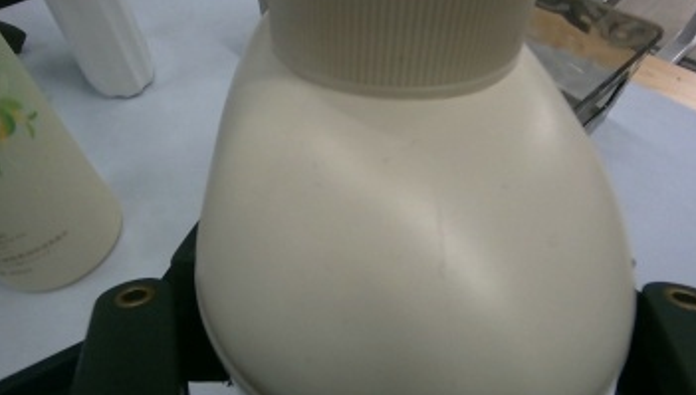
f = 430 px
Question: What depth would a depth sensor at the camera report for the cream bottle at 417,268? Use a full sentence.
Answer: Along the camera's viewing axis, the cream bottle at 417,268 is 5.5 centimetres out.

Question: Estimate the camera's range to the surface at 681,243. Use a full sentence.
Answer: The surface at 681,243 sits 27.4 centimetres from the camera.

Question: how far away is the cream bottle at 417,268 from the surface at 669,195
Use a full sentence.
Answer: The straight-line distance between the surface at 669,195 and the cream bottle at 417,268 is 31.9 centimetres.

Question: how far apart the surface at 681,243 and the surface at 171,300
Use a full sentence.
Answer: The segment joining the surface at 681,243 and the surface at 171,300 has a length of 31.3 centimetres.

